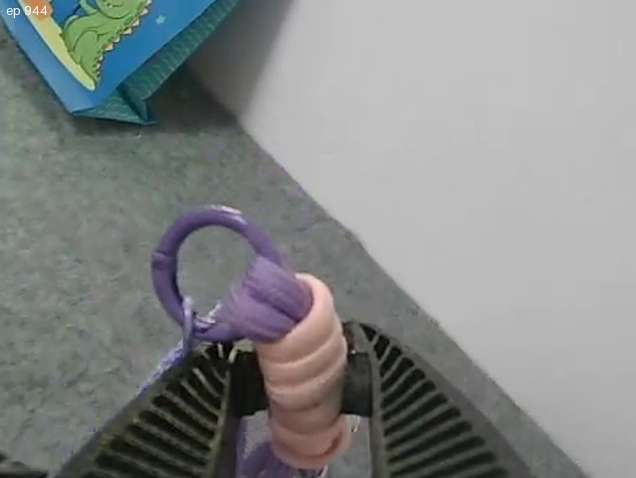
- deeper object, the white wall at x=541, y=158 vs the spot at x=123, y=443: white wall at x=541, y=158
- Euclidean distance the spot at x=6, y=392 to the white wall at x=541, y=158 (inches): 14.6
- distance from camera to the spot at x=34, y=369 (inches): 14.3
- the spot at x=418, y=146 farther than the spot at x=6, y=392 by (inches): 6.1
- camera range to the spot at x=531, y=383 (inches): 19.1
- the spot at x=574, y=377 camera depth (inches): 18.2
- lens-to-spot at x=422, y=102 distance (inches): 19.3
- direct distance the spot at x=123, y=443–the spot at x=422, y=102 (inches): 17.3
